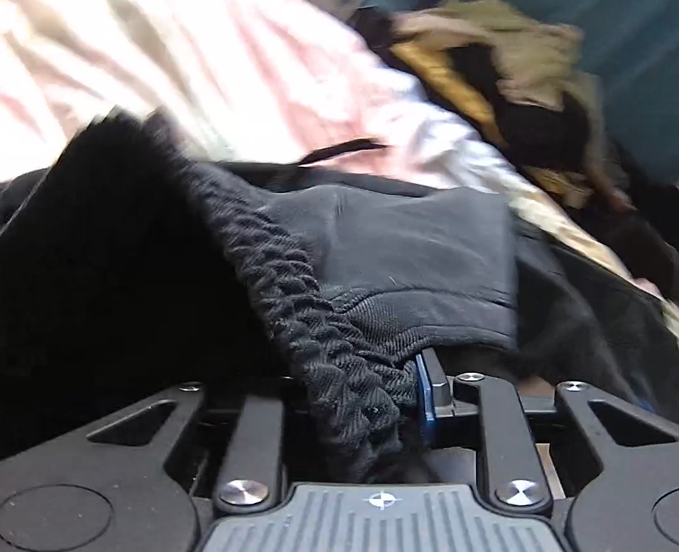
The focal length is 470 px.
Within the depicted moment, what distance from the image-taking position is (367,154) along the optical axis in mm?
461

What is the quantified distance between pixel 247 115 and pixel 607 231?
3.941ft

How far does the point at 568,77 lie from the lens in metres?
1.25

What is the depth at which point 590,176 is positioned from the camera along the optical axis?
1.39 meters

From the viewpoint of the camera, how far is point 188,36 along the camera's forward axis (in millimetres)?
367

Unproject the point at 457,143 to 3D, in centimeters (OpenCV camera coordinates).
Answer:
(15.0, -17.0, 57.9)

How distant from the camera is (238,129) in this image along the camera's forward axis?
36.6 centimetres

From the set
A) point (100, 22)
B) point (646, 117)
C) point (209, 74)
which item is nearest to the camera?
point (100, 22)

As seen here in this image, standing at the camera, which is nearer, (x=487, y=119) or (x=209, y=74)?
(x=209, y=74)

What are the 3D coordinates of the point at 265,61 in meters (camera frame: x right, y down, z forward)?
(-0.076, -0.206, 0.425)

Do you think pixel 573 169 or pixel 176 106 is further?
pixel 573 169

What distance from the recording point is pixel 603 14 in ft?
4.13

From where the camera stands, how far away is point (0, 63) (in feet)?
0.79

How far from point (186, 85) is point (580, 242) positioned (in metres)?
0.64

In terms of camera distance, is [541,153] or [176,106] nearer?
[176,106]

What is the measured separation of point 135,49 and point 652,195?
210.0 cm

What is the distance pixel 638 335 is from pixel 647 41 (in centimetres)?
132.4

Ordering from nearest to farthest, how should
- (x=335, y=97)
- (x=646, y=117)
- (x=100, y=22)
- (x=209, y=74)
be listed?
(x=100, y=22)
(x=209, y=74)
(x=335, y=97)
(x=646, y=117)

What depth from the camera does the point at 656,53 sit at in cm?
130.5

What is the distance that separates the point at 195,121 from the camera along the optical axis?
34.1 centimetres

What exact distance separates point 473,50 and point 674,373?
1.01 m

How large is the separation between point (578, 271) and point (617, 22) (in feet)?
4.37

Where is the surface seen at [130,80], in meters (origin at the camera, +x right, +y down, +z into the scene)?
(-0.163, -0.145, 0.315)
